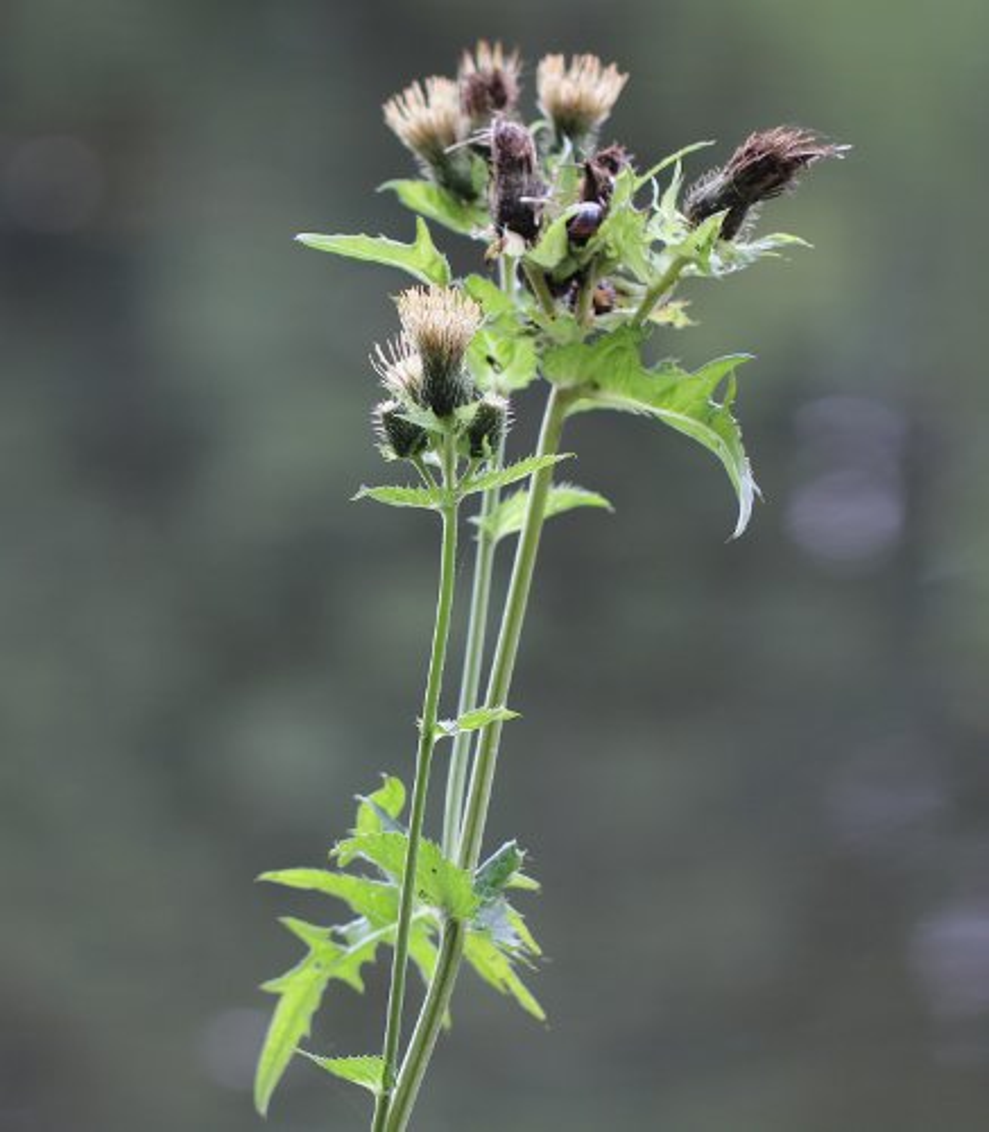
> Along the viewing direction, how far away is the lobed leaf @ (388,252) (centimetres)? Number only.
64.5
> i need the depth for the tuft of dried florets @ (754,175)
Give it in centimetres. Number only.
62.7
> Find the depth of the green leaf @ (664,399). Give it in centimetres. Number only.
62.4
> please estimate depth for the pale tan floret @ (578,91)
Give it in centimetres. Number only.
67.9
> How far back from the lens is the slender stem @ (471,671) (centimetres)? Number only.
65.6
